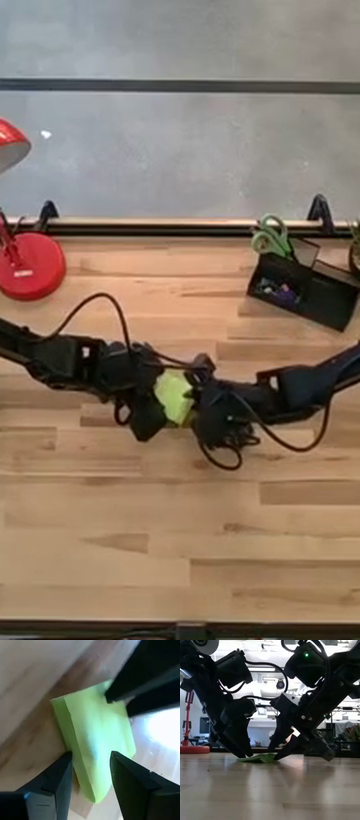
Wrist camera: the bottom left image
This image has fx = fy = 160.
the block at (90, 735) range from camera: 11.8 centimeters
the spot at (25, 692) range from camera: 9.3 centimeters
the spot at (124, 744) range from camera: 15.3 centimeters
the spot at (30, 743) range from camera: 9.6 centimeters
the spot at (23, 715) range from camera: 9.3 centimeters
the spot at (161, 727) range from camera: 22.5 centimeters
